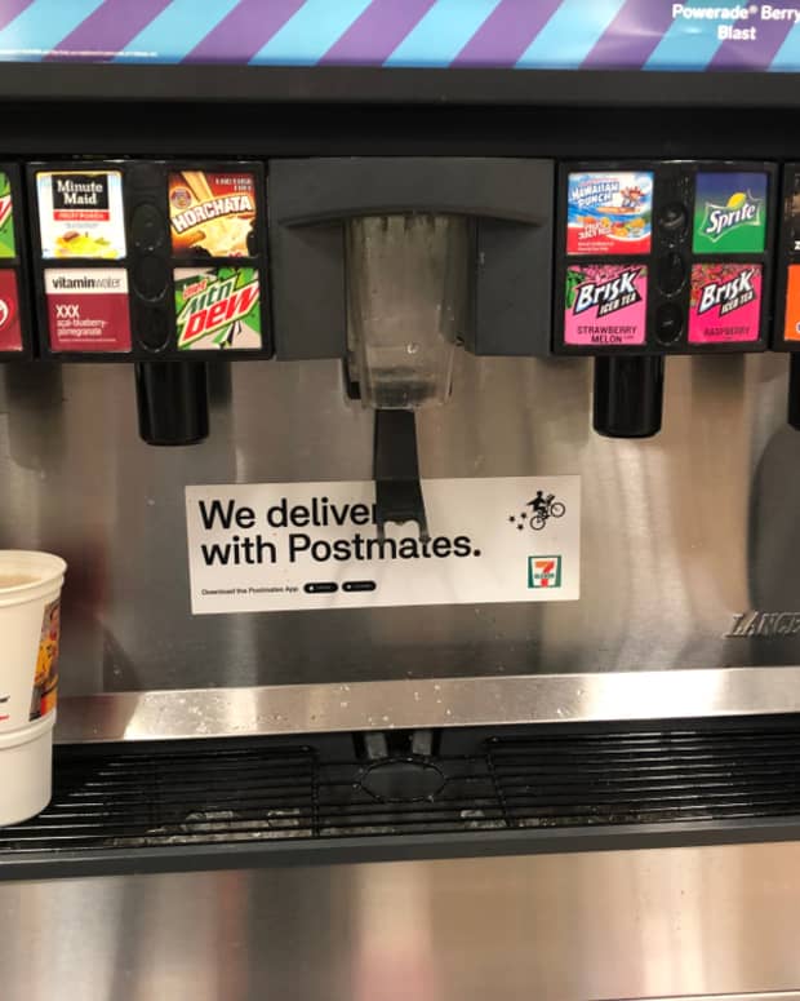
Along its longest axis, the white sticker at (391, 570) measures 11 inches.
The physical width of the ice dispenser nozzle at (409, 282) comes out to 7 inches.
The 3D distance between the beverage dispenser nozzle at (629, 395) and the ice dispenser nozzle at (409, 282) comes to 7 inches.
